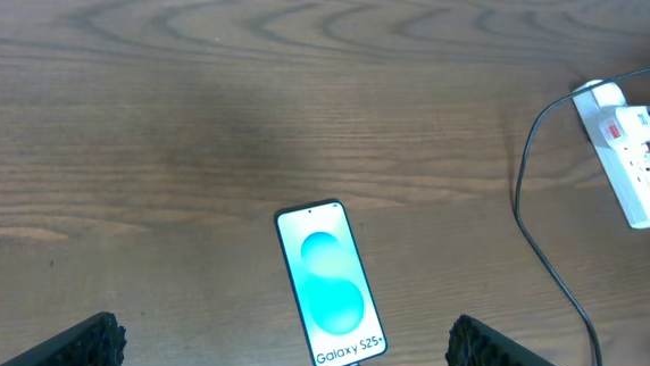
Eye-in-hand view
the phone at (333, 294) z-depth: 36.2cm
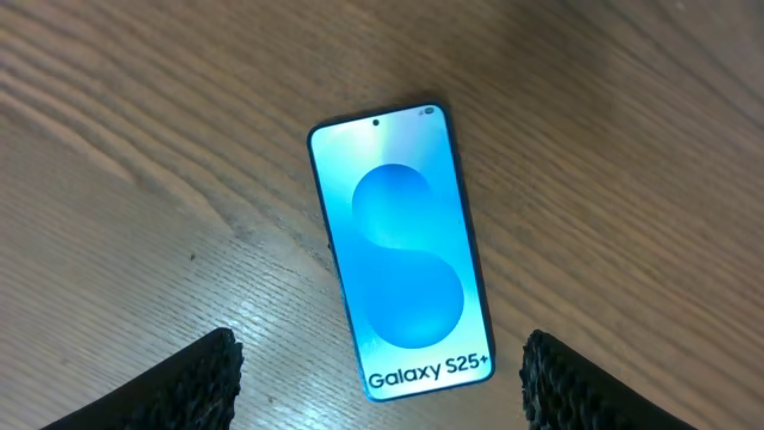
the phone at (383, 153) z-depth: 20.4cm
